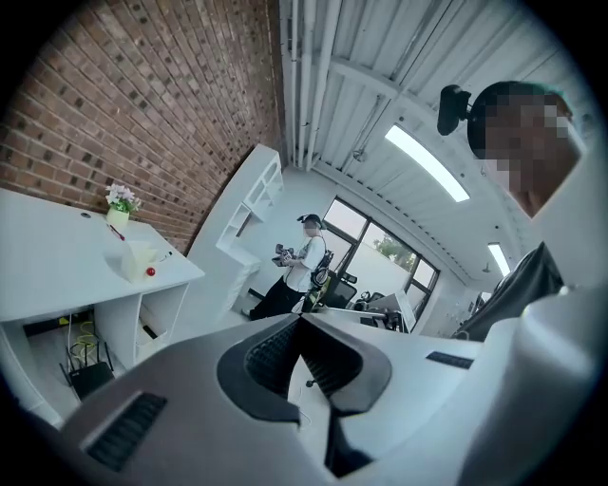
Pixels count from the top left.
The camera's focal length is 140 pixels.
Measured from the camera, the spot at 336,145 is 2.01 m away.
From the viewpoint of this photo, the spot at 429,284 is 2.98 m away.
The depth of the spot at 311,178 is 2.58 m.
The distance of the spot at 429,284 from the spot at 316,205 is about 3.58 m.
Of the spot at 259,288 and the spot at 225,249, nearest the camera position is the spot at 225,249.
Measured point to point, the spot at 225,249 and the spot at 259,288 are 1.29 m apart.
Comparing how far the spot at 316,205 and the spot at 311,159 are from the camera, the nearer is the spot at 311,159.
